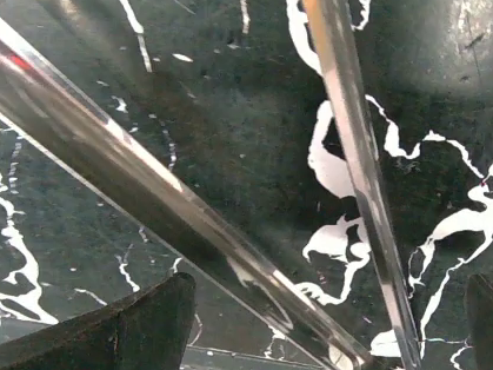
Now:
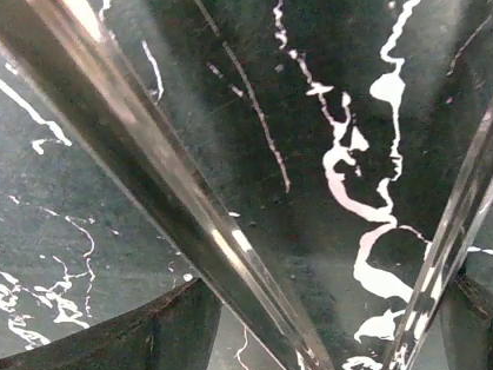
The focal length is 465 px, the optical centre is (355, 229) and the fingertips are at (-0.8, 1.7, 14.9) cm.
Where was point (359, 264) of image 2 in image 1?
[315, 146]
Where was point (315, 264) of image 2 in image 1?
[267, 141]
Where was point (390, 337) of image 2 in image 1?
[341, 257]
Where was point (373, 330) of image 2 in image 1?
[324, 245]
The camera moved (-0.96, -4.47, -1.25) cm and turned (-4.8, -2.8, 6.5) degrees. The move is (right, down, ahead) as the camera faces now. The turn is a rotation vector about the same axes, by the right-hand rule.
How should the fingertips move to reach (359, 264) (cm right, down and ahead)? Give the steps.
Match in image 1: (315, 146)
Lens distortion: small
Without the rotation = (315, 146) rotated by (4.8, 2.8, -6.5) degrees = (326, 109)
Disparity in y = 109 − 264 = -155 px
Pixels from centre = 109 − 229 = -120 px
Depth = (focal length × move down − pixels from centre × move ahead) / disparity = (465 × (-4.47) − (-120) × (-1.25)) / (-155) = (-2078.55 − 150) / (-155) = -2228.55 / (-155) = 14.4 cm
Right of the camera = (x − centre x) × depth / focal length = (359 − 355) × 14.4 / 465 = 0.1 cm
Down from the camera = (y − centre y) × depth / focal length = (264 − 229) × 14.4 / 465 = 1.1 cm
From the fingertips = (right, down, depth) − fingertips = (0.1, 1.1, 14.4) − (-0.8, 1.7, 14.9) = (0.9, -0.6, -0.5) cm
Would closing now pinch that exact spot? yes
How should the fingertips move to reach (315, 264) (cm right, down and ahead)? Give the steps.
Match in image 1: (267, 141)
Lens distortion: small
Without the rotation = (267, 141) rotated by (4.8, 2.8, -6.5) degrees = (277, 110)
Disparity in y = 110 − 264 = -154 px
Pixels from centre = 110 − 229 = -119 px
Depth = (focal length × move down − pixels from centre × move ahead) / disparity = (465 × (-4.47) − (-119) × (-1.25)) / (-154) = (-2078.55 − 148.75) / (-154) = -2227.3 / (-154) = 14.5 cm
Right of the camera = (x − centre x) × depth / focal length = (315 − 355) × 14.5 / 465 = -1.2 cm
Down from the camera = (y − centre y) × depth / focal length = (264 − 229) × 14.5 / 465 = 1.1 cm
From the fingertips = (right, down, depth) − fingertips = (-1.2, 1.1, 14.5) − (-0.8, 1.7, 14.9) = (-0.4, -0.6, -0.4) cm
Would closing now pinch that exact spot? yes
